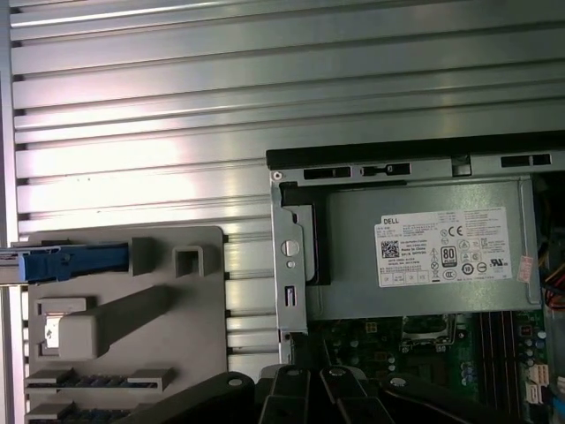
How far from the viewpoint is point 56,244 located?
373mm

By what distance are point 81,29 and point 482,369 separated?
55.9cm

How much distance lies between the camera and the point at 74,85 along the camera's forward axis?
391 millimetres

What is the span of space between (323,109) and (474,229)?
219 mm

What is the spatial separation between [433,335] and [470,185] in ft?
0.624

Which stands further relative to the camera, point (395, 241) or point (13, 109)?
point (13, 109)

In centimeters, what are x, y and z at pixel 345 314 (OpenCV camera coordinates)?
(3.8, 5.8, 20.8)

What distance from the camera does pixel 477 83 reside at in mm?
365

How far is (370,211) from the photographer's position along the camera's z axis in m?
0.209

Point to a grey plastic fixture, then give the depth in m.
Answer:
[132, 344], 0.371 m

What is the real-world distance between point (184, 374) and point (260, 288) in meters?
0.122

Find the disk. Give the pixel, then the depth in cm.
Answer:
(75, 262), 26.2 cm

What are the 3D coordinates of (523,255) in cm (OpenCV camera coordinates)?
(14.2, 2.3, 20.3)

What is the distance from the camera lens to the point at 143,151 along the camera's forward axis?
38.4cm

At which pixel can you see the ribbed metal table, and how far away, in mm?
(265, 106), 377 mm

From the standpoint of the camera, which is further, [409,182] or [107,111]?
[107,111]

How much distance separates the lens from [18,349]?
1.263ft

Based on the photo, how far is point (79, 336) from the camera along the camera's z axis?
23.1 cm

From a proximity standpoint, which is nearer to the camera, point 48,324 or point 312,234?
point 312,234

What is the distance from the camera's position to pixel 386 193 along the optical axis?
0.683ft
